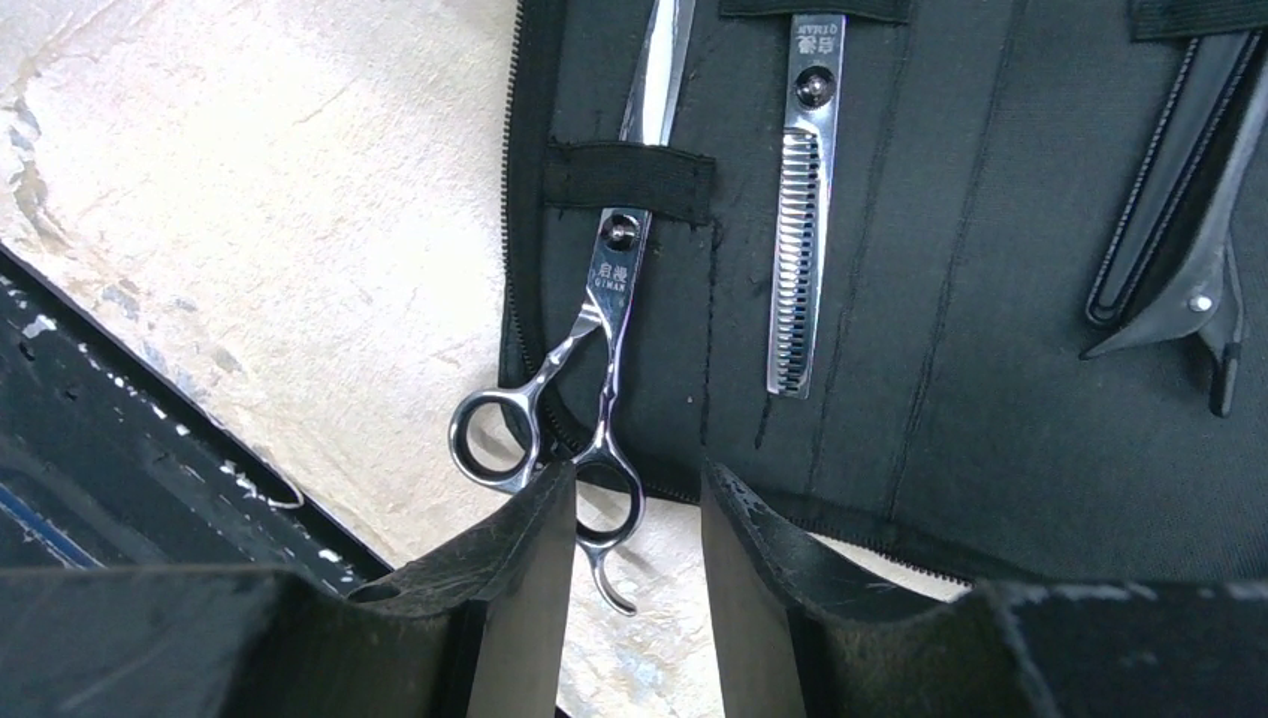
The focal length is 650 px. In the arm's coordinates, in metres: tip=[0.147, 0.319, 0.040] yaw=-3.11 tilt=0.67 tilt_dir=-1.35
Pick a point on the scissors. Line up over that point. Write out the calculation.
Scissors: pixel (658, 75)
Going straight down, the gripper lands at: (653, 452)
Offset right in the image ≈ 0.003 m
Offset up in the image ≈ 0.092 m
Image right, in the arm's axes = (cos(yaw), sin(yaw)) = (cos(-3.11), sin(-3.11)) = (-1.000, -0.032)
Image up, in the arm's axes = (-sin(yaw), cos(yaw)) = (0.032, -1.000)
Move = offset right * image right + offset up * image up = 0.003 * (-1.000, -0.032) + 0.092 * (0.032, -1.000) = (0.000, -0.092) m
Target = tip + move = (0.147, 0.319) + (0.000, -0.092) = (0.147, 0.227) m
Length of the move = sqrt(0.000^2 + (-0.092)^2) = 0.092 m
Lined up before the move (within 0.02 m)? 0.092 >= 0.02, so no
